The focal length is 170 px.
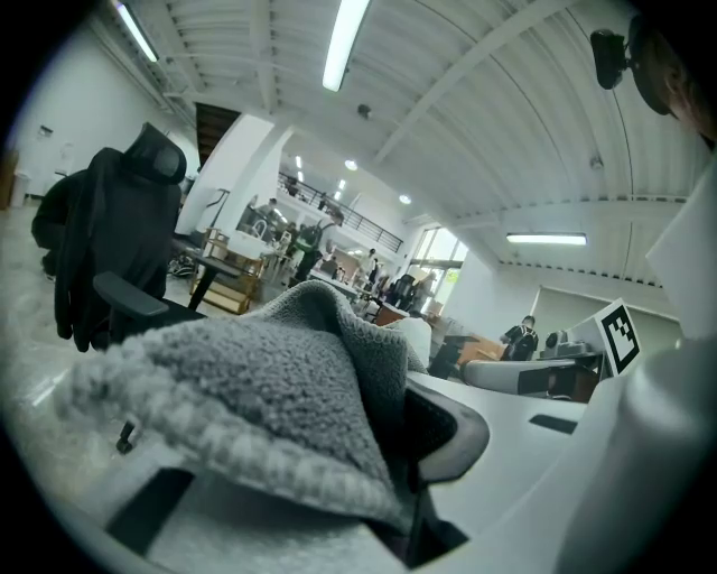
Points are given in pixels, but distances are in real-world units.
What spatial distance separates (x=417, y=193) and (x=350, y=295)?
212.9 cm

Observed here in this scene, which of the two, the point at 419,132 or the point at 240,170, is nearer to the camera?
the point at 419,132

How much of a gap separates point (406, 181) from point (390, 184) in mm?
303

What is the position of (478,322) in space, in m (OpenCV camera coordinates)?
(2.903, 0.887, 3.834)

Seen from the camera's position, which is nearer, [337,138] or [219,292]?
[219,292]

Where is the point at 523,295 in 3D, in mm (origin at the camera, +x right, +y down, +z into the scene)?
(3620, 177, 3048)

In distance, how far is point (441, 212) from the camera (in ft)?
9.603

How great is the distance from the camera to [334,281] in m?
2.390

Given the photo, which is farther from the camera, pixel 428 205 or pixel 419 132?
pixel 428 205

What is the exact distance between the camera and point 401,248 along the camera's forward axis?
5.346m

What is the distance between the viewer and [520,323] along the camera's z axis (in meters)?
2.952

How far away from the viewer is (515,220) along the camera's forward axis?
2.022 metres

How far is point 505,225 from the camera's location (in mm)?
2358

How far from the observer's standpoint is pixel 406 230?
5181 mm

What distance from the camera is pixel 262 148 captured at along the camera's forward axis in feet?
5.876

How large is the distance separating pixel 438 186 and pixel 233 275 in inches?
119.30

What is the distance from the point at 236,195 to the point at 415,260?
4901mm
